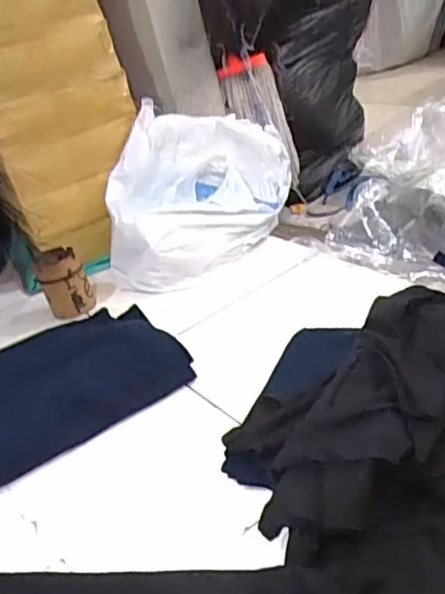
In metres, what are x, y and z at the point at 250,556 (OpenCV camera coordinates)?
(0.030, 0.274, 0.617)

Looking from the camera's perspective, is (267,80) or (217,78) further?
(267,80)

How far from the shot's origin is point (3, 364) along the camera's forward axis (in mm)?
1043

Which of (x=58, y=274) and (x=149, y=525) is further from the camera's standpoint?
(x=58, y=274)

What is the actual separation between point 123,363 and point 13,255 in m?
0.587

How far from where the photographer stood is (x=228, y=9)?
1.267 meters

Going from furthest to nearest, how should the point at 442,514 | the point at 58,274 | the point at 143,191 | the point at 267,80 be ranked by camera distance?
the point at 267,80 → the point at 143,191 → the point at 58,274 → the point at 442,514

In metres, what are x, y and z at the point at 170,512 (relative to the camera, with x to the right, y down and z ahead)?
(-0.064, 0.263, 0.718)

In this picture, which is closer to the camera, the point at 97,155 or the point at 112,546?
the point at 112,546

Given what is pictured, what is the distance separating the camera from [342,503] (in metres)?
0.549

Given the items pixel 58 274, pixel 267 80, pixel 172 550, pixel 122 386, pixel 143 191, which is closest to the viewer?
pixel 172 550

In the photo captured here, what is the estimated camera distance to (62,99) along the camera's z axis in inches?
51.55

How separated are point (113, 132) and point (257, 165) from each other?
0.353m

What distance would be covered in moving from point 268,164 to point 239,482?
74.8 centimetres

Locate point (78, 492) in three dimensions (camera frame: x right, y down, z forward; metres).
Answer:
(-0.188, 0.255, 0.777)

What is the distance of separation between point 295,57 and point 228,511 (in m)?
1.289

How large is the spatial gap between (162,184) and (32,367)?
506mm

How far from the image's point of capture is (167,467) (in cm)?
77.2

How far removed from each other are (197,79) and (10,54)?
37.8cm

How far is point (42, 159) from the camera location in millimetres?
1314

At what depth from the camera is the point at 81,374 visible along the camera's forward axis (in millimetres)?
977

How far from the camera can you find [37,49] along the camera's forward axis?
4.123 ft

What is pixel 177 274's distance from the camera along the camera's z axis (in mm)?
1185
